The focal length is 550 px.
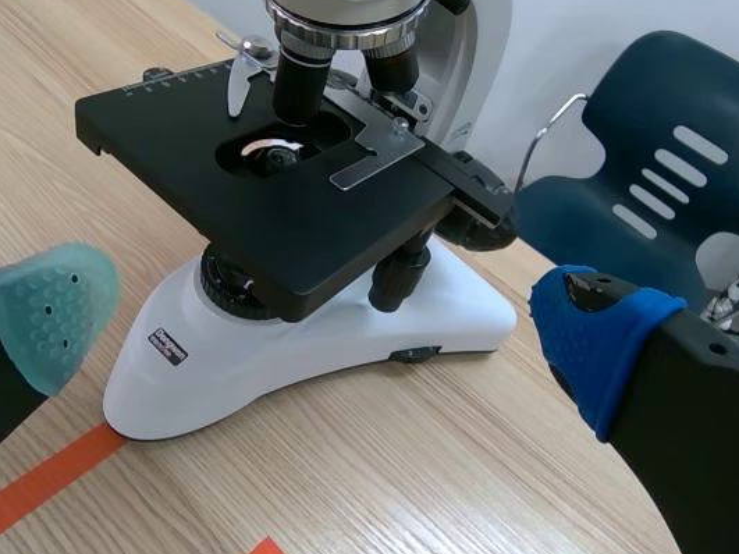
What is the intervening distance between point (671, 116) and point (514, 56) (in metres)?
0.348

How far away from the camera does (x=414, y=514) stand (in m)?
0.337

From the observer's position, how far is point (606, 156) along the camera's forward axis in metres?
1.166

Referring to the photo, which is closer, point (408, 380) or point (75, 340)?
point (75, 340)

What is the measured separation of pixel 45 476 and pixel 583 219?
1116 millimetres

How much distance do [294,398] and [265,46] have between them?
21.9cm

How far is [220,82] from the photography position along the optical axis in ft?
0.880

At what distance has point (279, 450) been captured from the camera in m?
0.339

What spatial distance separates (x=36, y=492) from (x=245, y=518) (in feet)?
0.364

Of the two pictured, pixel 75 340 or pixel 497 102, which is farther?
pixel 497 102

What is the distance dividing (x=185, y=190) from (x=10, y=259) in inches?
9.32

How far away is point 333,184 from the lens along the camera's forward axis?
24.1 cm

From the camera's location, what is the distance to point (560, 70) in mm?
1156

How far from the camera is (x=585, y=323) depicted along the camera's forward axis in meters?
0.098

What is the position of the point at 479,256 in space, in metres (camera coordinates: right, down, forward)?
(0.104, -0.019, 0.519)

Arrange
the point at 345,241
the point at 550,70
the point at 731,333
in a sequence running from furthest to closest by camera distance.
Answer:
the point at 731,333 > the point at 550,70 > the point at 345,241

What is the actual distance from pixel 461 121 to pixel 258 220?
163 millimetres

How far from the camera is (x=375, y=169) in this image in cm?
25.7

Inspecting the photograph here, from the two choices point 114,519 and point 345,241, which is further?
point 114,519

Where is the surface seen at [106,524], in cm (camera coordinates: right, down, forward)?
(-13.9, 13.1, 28.5)

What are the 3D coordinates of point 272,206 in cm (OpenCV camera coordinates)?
(-4.0, -2.9, 22.1)

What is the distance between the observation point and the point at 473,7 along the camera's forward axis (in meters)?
0.243

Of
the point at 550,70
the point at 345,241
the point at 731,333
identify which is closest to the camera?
the point at 345,241
